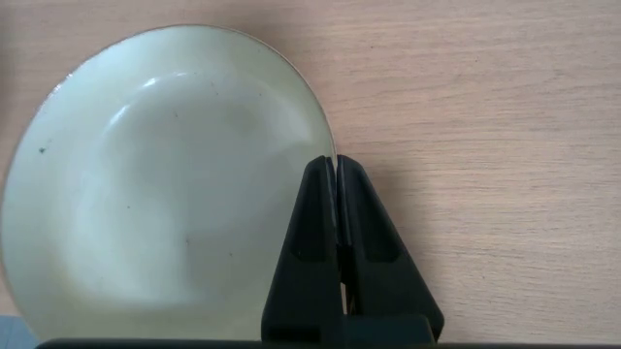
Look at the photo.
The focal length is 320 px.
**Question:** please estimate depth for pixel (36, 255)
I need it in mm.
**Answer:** 144 mm.

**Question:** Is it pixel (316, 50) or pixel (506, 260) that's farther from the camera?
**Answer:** Pixel (316, 50).

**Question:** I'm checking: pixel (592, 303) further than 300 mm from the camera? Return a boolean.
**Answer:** False

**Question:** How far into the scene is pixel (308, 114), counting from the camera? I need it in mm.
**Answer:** 143 mm.

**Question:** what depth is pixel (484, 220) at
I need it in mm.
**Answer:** 126 mm.

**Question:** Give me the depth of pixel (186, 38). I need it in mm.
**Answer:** 154 mm.

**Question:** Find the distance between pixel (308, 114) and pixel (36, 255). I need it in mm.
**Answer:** 141 mm.

